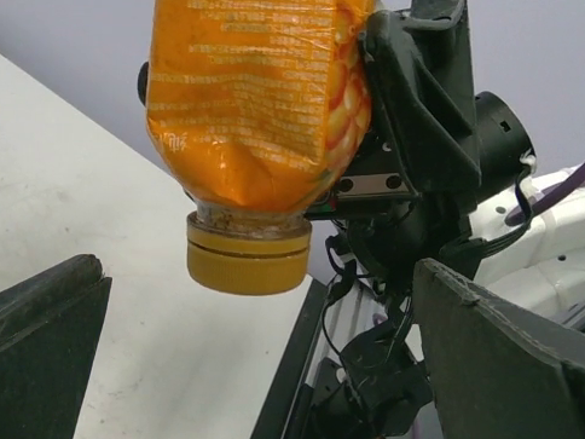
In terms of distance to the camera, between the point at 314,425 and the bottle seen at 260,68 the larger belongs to the point at 314,425.
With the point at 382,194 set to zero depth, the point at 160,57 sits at -74mm.
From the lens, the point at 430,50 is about 203mm away.
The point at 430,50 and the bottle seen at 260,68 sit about 98mm from each other.
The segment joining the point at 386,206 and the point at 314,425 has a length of 389mm.
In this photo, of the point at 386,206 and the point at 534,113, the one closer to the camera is the point at 386,206.
